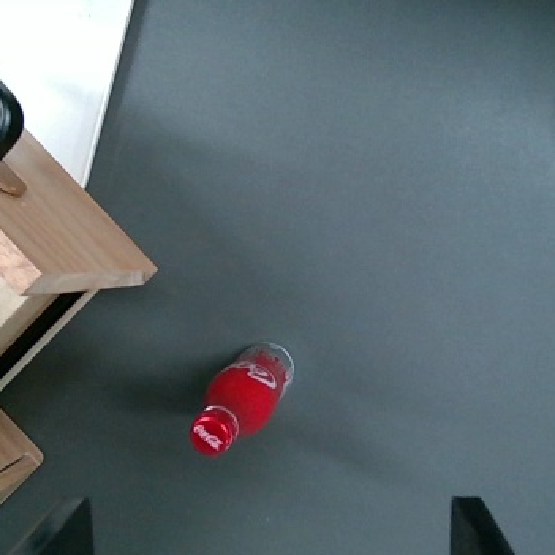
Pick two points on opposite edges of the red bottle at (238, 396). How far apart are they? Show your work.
Actual size ≈ 5.1 cm
Opposite edges: (217, 375), (265, 423)
Size in pixels = √((265 - 217)² + (423 - 375)²) = 68 px
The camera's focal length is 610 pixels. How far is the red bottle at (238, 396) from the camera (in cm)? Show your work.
Distance from the camera = focal length × actual size / size in pixels = 610 × 5.1 / 68 = 45.8 cm
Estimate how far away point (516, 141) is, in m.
0.526
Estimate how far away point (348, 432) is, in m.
0.576
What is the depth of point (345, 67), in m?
0.534
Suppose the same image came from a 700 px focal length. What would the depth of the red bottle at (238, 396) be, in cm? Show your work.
Distance from the camera = focal length × actual size / size in pixels = 700 × 5.1 / 68 = 52.5 cm
